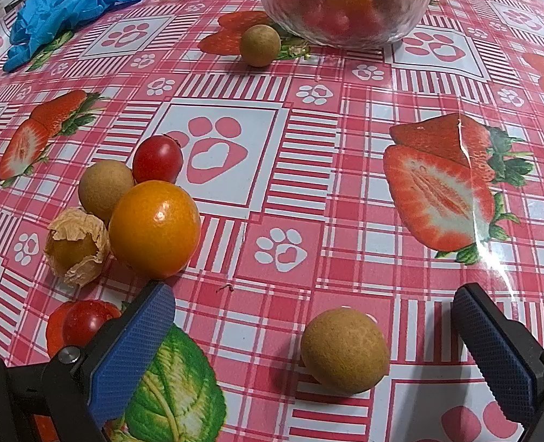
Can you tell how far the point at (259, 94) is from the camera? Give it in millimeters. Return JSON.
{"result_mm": 176}

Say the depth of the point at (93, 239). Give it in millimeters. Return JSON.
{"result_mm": 115}

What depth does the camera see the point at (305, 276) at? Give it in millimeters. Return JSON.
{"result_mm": 121}

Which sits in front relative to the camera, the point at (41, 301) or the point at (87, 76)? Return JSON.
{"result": "point at (41, 301)"}

